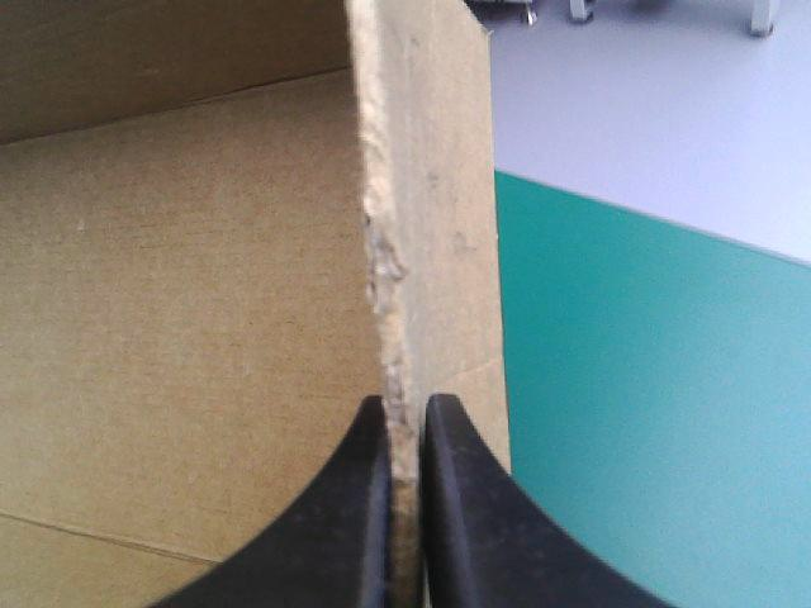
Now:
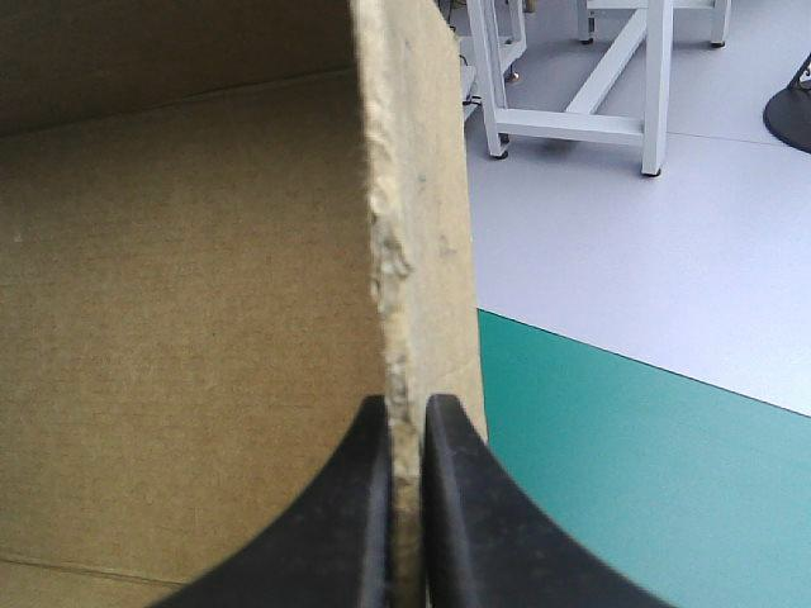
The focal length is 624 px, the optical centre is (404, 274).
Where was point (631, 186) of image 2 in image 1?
[738, 47]
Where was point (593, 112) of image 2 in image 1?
out of view
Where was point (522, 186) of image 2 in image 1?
[608, 54]
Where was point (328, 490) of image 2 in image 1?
on the gripper
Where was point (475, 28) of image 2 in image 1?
out of view
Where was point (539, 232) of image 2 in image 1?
[625, 105]
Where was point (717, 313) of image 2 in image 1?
out of view
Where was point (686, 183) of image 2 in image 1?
[803, 40]
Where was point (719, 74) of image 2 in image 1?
out of view
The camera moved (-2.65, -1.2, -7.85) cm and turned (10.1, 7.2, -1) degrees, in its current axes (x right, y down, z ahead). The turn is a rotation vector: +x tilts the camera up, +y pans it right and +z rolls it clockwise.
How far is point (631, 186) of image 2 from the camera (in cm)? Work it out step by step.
In image 1: (738, 47)
Lens distortion: small
With the camera's turn undone = (738, 47) rotated by (-10.1, -7.2, 1) degrees = (634, 179)
Parallax in y = 179 - 186 = -7 px, too small to triangulate
Depth ≈ 230.5 cm
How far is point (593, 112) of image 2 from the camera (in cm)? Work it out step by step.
In image 1: out of view, so can't triangulate
Depth ≈ 259.8 cm
